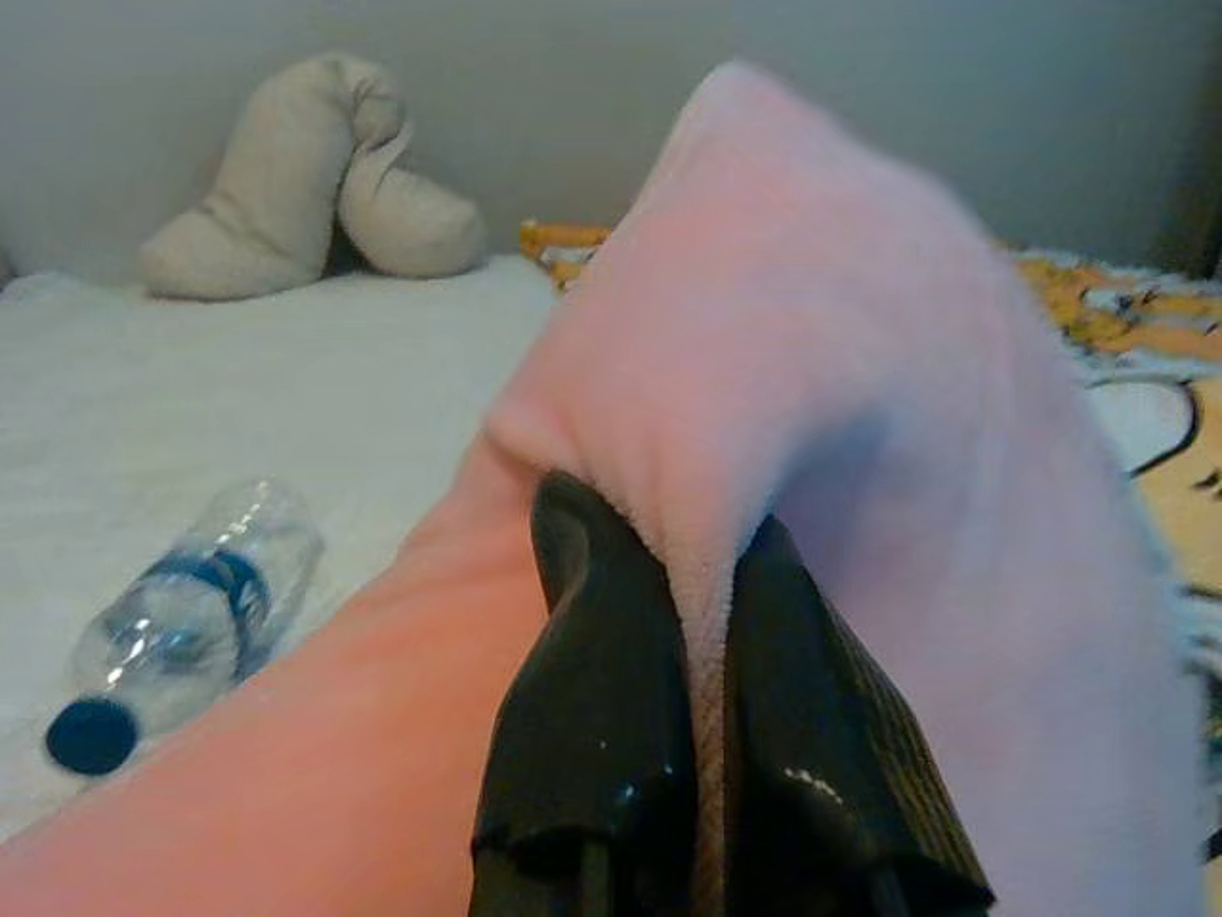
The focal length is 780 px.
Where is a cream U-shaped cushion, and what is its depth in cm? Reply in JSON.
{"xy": [308, 182], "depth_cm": 104.3}
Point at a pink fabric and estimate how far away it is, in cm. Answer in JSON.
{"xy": [841, 383], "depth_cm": 10.4}
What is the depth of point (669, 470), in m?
0.080
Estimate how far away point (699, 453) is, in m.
0.081
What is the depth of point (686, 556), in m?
0.072
